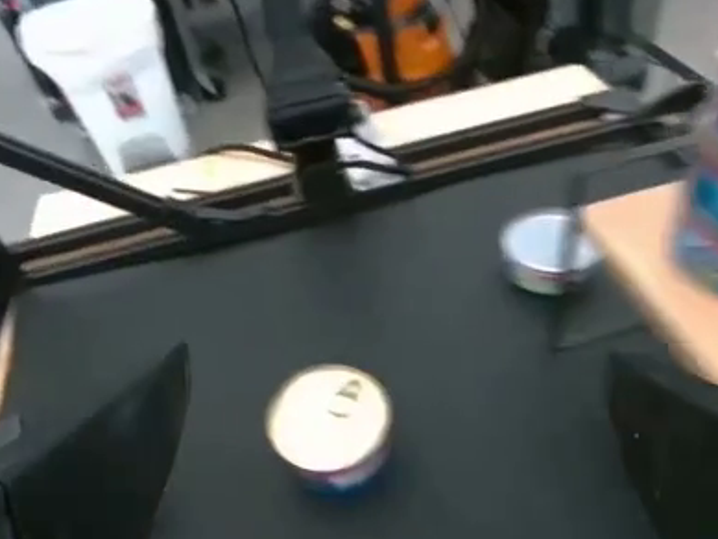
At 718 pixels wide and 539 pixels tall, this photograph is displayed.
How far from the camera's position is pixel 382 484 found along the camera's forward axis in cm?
42.8

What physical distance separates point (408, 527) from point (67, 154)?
255.0 cm

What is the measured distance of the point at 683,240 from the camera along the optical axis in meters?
0.338

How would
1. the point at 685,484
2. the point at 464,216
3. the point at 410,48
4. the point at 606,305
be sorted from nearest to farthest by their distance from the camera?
the point at 685,484 → the point at 606,305 → the point at 464,216 → the point at 410,48

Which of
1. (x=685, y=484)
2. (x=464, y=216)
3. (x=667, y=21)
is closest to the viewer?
(x=685, y=484)

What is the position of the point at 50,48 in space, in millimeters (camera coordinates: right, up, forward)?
(-1095, 783, 2077)

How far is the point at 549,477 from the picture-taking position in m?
0.415

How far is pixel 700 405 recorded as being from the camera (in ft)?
0.272

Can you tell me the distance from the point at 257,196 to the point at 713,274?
0.479m

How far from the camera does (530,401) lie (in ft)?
1.504

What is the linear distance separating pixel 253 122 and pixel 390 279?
212.5 centimetres

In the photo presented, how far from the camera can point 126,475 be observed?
81 mm

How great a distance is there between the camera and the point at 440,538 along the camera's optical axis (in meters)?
0.396

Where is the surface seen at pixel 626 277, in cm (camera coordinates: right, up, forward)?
(15.5, -0.5, 34.9)

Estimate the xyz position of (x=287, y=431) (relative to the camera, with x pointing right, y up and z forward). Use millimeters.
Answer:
(-51, -114, 422)

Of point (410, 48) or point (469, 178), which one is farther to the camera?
point (410, 48)

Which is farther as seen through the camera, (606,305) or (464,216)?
(464,216)

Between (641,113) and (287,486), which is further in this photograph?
(641,113)

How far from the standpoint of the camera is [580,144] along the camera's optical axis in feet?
2.165

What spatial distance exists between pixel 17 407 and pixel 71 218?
262mm

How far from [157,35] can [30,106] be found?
117.2 cm

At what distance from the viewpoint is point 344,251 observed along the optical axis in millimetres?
602

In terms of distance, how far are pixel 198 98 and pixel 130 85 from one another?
581mm
